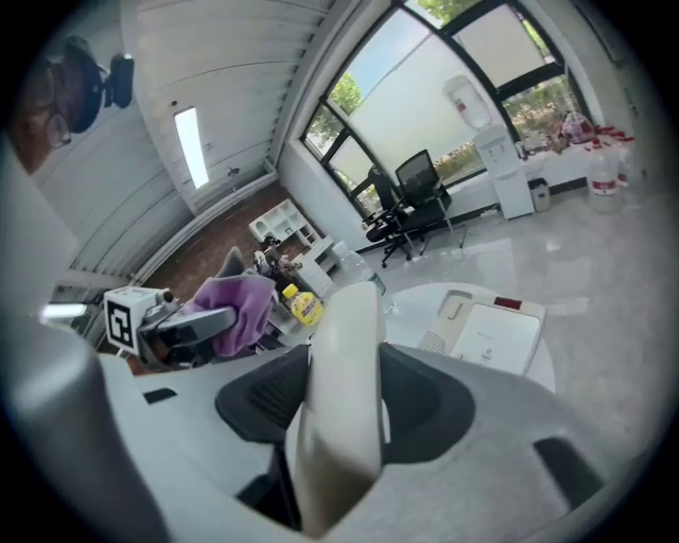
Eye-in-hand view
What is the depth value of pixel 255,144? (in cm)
The estimated depth of pixel 255,144 from the camera is 230.5 centimetres.

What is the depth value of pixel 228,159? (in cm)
The estimated depth of pixel 228,159 from the camera is 213.1 centimetres.

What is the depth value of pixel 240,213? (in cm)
The estimated depth of pixel 240,213 from the camera is 301.0 centimetres.

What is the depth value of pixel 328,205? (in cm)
The estimated depth of pixel 328,205 from the camera is 310.6 centimetres.

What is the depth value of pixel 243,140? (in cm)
The estimated depth of pixel 243,140 from the camera is 198.9 centimetres.

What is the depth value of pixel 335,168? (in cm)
The estimated depth of pixel 335,168 from the camera is 279.4 centimetres.

